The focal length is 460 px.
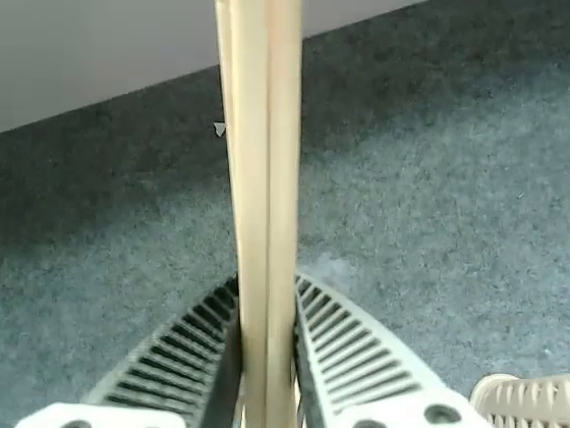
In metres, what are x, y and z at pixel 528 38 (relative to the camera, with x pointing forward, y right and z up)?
(0.348, 0.186, 0.134)

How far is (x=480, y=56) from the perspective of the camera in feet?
1.138

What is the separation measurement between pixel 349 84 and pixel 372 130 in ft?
0.143

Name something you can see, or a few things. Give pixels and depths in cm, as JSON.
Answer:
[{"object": "basket", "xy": [546, 408], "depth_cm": 18.7}]

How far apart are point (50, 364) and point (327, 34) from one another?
308 millimetres

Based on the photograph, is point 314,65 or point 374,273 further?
point 314,65

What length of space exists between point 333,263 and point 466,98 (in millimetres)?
159

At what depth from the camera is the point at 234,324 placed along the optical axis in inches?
4.38

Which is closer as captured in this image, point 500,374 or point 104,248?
point 500,374

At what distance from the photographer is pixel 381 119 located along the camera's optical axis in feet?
1.103

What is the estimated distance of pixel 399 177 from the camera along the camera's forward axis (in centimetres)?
32.0

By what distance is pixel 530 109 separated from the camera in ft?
1.078

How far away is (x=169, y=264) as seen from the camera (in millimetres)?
311

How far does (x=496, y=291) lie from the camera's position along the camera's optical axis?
0.944ft

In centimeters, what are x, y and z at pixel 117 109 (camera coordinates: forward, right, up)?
(35.7, -12.9, 8.1)

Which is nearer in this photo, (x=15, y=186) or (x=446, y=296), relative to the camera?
(x=446, y=296)

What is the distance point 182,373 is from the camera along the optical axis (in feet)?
0.304

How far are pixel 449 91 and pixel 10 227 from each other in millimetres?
333
